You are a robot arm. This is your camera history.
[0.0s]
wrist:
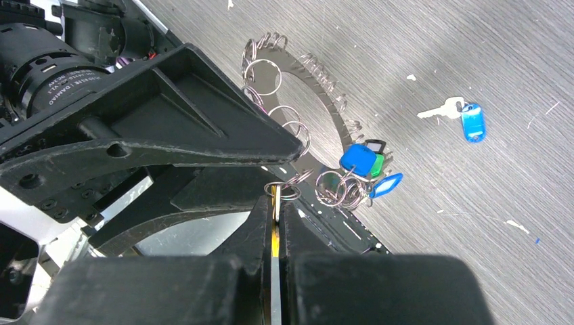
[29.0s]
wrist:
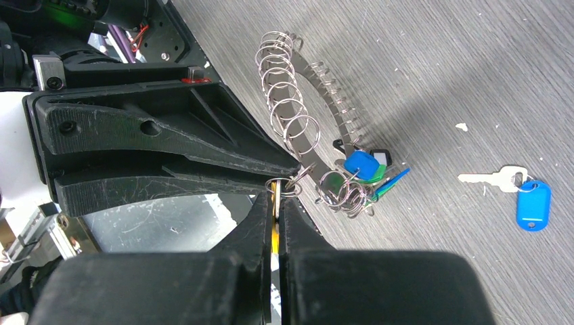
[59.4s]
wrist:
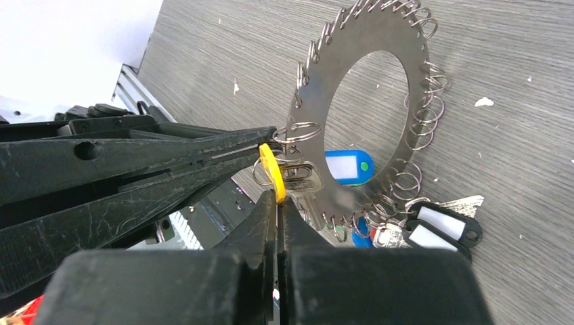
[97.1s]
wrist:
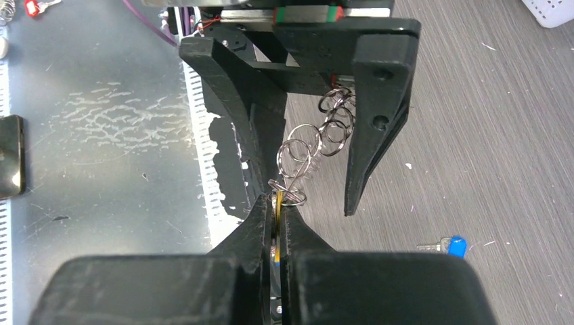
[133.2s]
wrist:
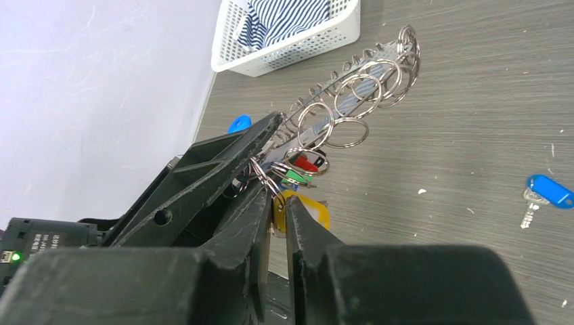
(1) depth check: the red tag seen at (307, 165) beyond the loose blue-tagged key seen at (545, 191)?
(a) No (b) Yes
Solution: a
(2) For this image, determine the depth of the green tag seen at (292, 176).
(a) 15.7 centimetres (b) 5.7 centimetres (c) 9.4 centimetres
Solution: a
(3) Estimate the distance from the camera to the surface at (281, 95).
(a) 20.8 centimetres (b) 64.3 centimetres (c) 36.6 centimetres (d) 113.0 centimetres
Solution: b
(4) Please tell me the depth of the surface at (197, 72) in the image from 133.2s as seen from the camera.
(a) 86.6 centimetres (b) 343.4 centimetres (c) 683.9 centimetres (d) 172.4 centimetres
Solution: a
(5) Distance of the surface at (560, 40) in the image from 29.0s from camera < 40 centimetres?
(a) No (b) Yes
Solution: b
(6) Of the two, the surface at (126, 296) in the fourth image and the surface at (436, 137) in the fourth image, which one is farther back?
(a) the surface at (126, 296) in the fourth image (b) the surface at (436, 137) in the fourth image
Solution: b
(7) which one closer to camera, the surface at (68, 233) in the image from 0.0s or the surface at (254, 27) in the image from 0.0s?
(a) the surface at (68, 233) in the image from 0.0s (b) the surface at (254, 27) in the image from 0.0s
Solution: b
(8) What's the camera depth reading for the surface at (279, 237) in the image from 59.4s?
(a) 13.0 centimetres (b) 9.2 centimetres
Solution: b
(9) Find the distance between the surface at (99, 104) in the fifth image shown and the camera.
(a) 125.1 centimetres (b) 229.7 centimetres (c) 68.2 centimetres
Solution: c
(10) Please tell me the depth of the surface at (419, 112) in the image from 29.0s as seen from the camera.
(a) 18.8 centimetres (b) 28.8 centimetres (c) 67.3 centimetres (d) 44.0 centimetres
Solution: b
